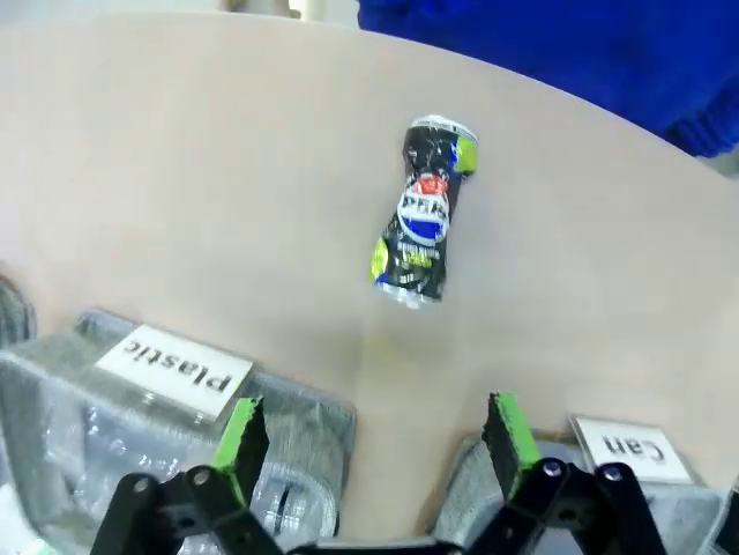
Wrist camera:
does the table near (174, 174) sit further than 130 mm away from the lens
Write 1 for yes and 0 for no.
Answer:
1
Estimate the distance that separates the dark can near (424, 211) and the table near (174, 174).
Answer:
221 mm
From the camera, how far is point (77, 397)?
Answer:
221 mm
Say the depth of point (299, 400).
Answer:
319 mm
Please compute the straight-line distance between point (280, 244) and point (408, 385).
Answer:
155 mm
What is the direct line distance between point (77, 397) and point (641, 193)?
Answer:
480 mm
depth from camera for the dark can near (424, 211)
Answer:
282 mm
